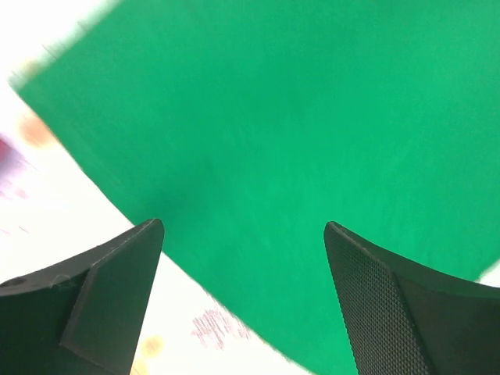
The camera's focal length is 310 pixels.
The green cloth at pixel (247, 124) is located 16.6cm from the end effector's fingertips.
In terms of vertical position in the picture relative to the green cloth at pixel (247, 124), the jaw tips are further down.
